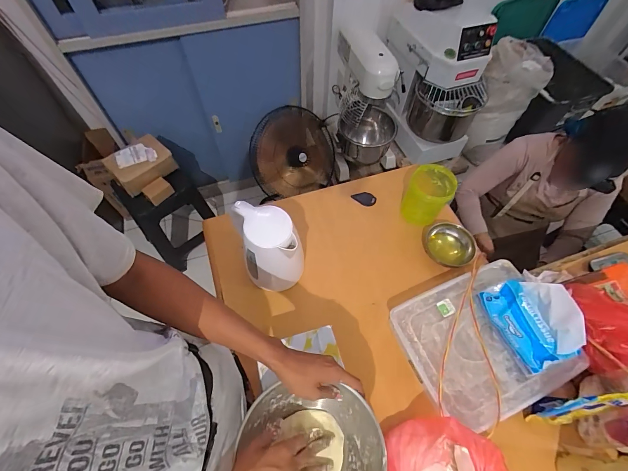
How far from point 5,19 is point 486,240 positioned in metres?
2.075

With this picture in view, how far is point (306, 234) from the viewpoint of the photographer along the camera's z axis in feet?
3.010

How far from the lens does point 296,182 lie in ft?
5.300

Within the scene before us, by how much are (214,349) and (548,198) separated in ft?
4.270

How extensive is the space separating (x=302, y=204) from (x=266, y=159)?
0.762 metres

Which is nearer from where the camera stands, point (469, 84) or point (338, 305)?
point (338, 305)

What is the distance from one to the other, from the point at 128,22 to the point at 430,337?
4.544ft

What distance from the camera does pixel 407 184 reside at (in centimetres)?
91.3

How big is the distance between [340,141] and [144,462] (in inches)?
59.16

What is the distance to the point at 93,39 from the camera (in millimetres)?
1039

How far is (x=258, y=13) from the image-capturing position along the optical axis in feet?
3.634

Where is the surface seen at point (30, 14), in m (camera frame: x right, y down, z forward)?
(-0.918, -0.716, 0.985)

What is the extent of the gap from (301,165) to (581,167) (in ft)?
3.654

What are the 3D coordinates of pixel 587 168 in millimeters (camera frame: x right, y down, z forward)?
(973, -238, 1081)

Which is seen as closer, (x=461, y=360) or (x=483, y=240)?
(x=461, y=360)

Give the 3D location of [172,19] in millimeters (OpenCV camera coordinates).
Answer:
(-504, -771, 1085)

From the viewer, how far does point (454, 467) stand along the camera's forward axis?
0.600 meters

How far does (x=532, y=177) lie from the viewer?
1161 mm

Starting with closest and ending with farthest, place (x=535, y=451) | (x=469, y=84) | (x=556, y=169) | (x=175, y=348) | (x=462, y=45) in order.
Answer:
(x=175, y=348)
(x=535, y=451)
(x=556, y=169)
(x=462, y=45)
(x=469, y=84)

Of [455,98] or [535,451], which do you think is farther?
[455,98]

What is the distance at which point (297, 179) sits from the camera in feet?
5.251

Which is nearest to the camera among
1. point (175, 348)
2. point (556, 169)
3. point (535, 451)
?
point (175, 348)

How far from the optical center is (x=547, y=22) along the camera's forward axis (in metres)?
1.954
